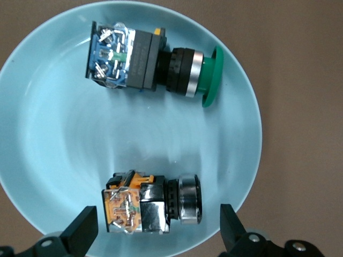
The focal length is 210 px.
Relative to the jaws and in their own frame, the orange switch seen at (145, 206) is nine millimetres to the left, fourteen millimetres up and twenty-five millimetres back.
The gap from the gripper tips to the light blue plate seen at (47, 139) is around one hundred two millimetres.
